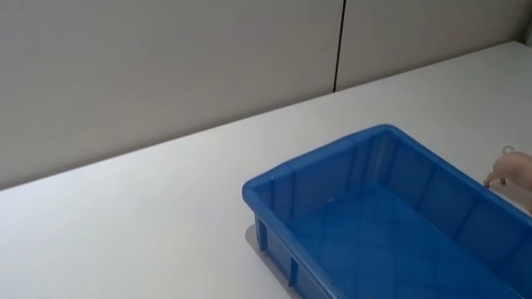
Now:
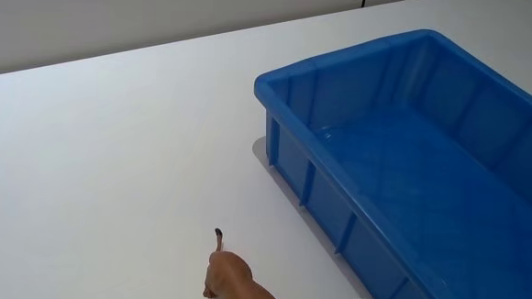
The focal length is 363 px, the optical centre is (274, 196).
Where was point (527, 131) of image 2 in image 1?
[475, 209]
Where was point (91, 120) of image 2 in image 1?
[103, 220]
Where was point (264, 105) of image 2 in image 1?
[251, 208]
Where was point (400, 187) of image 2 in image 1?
[375, 262]
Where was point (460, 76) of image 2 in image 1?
[416, 162]
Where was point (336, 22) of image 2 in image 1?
[311, 109]
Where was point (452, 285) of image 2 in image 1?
out of view
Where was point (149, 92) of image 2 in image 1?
[152, 189]
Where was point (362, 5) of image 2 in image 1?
[334, 90]
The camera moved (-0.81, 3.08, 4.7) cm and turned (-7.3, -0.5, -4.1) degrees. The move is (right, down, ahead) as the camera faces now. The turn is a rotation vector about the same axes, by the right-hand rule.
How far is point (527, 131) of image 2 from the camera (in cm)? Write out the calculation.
Same point in image 1: (475, 209)
Lens distortion: small
Without the rotation = (475, 209) rotated by (7.3, 0.5, 4.1) degrees = (480, 177)
Shift in x = 480 - 527 = -47 px
Pixels from centre = 480 - 274 = 206 px
Depth = (focal length * move right - pixels from centre * move ahead) / shift = (363 * (-0.81) - 206 * 4.7) / (-47) = (-294.03 - 968.2) / (-47) = -1262.23 / (-47) = 26.9 cm
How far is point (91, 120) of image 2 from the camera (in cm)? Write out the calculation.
Same point in image 1: (103, 220)
Lens distortion: small
Without the rotation = (103, 220) rotated by (7.3, 0.5, 4.1) degrees = (107, 162)
Shift in y = 162 - 120 = 42 px
Pixels from centre = 162 - 196 = -34 px
Depth = (focal length * move down - pixels from centre * move ahead) / shift = (363 * 3.08 - (-34) * 4.7) / 42 = (1118.04 - (-159.8)) / 42 = 1277.84 / 42 = 30.4 cm
